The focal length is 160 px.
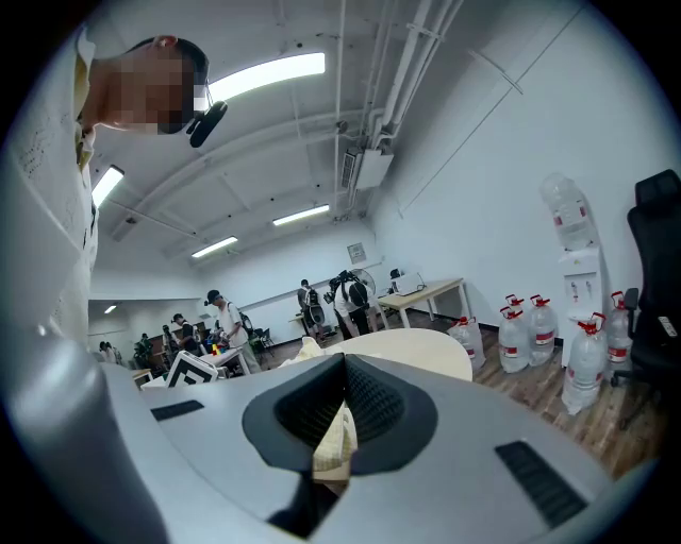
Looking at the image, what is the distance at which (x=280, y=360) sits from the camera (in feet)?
11.92

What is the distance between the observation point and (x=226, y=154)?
1981 mm

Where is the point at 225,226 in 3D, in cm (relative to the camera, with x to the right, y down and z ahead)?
(-329.3, -143.9, 383.1)

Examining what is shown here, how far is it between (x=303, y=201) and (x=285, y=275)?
97.93 inches

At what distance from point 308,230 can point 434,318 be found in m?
4.70

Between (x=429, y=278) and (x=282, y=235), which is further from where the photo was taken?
(x=282, y=235)

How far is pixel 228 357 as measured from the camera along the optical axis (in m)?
1.87

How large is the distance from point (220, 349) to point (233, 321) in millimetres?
509

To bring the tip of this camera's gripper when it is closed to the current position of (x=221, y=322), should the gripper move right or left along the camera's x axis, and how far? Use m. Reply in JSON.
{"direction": "left", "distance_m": 1.982}

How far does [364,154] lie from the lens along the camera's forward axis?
2.34 metres

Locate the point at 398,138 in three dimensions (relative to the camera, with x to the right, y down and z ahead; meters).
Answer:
(1.079, -2.629, 2.357)

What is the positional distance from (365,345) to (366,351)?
8.8 cm

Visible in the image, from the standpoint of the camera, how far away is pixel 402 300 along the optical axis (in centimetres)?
211.8

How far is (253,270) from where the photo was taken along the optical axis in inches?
202.44

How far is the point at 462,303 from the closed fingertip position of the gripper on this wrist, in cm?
267.3

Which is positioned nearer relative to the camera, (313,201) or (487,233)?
(487,233)

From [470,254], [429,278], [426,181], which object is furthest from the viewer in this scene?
[429,278]

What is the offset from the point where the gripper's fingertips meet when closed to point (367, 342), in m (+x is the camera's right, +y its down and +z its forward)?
(0.191, 0.405, 0.959)

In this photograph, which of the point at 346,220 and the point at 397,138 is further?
the point at 346,220

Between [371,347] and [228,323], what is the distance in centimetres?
241.7

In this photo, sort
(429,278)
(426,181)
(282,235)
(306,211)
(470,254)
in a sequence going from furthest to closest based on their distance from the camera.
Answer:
1. (282,235)
2. (306,211)
3. (429,278)
4. (426,181)
5. (470,254)

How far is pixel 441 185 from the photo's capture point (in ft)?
6.40

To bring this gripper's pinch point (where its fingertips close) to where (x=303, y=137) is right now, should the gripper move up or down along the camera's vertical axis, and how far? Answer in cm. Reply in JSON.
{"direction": "up", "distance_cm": 241.5}

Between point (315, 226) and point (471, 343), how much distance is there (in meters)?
5.35

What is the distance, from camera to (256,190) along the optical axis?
3.19 metres

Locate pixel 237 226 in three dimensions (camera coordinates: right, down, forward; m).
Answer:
(-3.022, -1.483, 4.076)

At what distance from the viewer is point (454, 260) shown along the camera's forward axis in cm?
220.1
